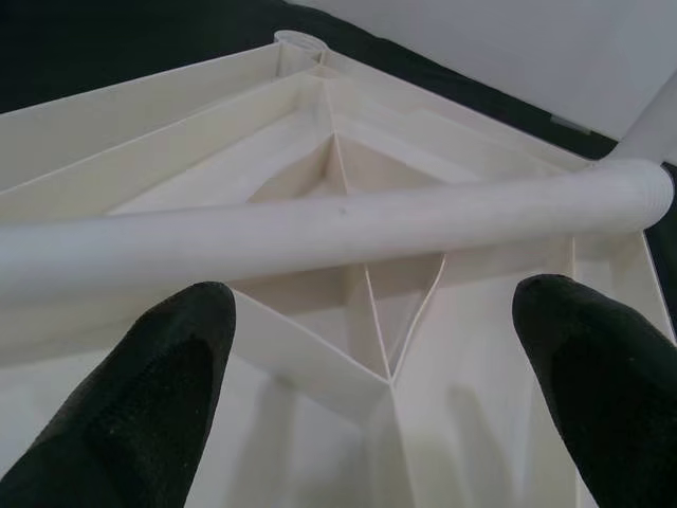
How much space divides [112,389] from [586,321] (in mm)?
76

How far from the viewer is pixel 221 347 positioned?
0.088m

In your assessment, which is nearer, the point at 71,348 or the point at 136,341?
the point at 136,341

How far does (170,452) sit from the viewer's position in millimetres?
67

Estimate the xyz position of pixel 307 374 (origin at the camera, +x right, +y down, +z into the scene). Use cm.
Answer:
(-1.2, 4.6, 16.2)

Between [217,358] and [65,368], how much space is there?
10.2 centimetres

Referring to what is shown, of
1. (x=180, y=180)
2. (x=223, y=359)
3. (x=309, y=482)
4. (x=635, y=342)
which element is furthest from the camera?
(x=180, y=180)

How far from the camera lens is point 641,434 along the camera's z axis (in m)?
0.061

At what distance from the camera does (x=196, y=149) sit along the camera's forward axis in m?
0.228

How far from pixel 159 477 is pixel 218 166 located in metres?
0.188

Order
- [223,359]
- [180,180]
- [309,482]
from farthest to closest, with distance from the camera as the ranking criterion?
[180,180]
[309,482]
[223,359]

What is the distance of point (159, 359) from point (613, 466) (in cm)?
7.2

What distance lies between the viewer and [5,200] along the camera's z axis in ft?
0.517

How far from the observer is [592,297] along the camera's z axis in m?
0.079

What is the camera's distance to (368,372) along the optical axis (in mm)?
150

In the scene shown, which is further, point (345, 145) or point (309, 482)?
point (345, 145)

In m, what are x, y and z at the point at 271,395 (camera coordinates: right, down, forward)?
(-0.026, 0.055, 0.165)

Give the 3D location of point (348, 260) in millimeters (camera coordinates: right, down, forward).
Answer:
(4, 4, 180)

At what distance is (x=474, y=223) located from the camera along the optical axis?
19.4 centimetres

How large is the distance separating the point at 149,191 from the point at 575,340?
7.57 inches

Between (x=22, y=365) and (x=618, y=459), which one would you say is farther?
(x=22, y=365)

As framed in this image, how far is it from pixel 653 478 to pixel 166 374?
0.073 m

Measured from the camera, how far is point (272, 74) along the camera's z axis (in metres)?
0.373
